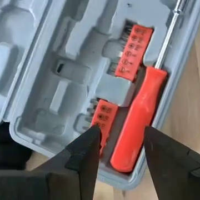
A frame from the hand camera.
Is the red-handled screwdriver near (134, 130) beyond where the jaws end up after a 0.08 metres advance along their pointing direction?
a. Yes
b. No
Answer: b
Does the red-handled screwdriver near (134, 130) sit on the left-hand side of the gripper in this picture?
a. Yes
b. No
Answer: b
